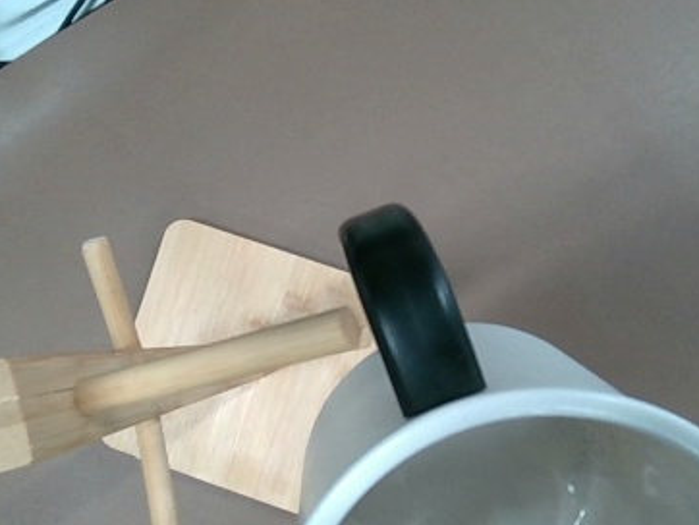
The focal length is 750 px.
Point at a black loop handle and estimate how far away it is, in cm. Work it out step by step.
Position in the image: (402, 284)
Edge pixels: (374, 209), (445, 401)
Size in the image = √((445 - 374)² + (401 - 209)²) = 205 px
Physical size ≈ 3.7 cm
Depth = focal length · physical size / size in the image = 750 · 3.7 / 205 = 13.5 cm
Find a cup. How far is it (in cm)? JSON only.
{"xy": [514, 500], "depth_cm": 21.4}
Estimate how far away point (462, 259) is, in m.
0.502
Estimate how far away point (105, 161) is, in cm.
51.9
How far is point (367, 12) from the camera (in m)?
0.511
